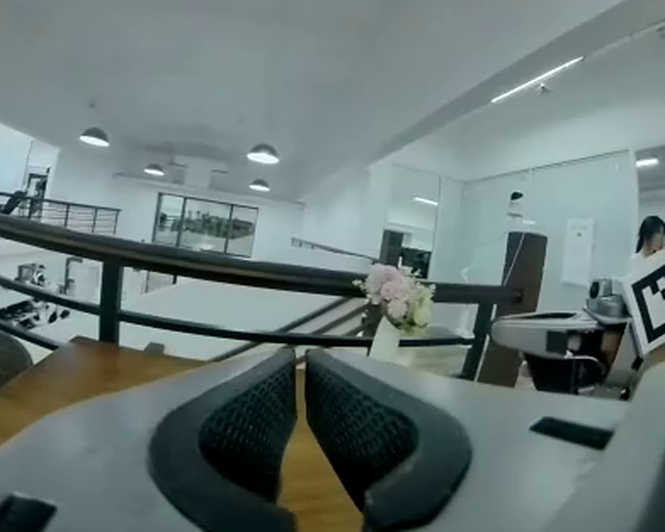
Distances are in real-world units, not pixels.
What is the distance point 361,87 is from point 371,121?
2.412 ft

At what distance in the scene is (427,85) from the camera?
5.570 ft

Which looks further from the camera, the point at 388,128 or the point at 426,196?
the point at 426,196

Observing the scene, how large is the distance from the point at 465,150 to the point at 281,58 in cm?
314.6

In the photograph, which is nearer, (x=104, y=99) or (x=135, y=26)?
(x=135, y=26)

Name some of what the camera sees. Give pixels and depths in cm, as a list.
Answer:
- flowers (395, 294): 60.3 cm

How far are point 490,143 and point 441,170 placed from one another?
2.721 feet

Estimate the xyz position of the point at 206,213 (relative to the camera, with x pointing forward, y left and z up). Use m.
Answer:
(6.390, 3.434, 1.395)

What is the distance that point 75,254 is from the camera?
0.561 metres

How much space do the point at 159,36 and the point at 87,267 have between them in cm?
674.8

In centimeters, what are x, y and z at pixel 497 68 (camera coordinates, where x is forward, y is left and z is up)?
(109.2, -97.9, 105.6)

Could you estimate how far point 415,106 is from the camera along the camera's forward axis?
186.7 centimetres

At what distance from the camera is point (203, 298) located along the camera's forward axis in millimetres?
2074

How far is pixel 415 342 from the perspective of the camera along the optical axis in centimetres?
96.7

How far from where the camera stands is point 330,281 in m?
0.804

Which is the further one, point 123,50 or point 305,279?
point 123,50

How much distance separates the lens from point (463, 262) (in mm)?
3825

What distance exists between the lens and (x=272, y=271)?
74.9 centimetres
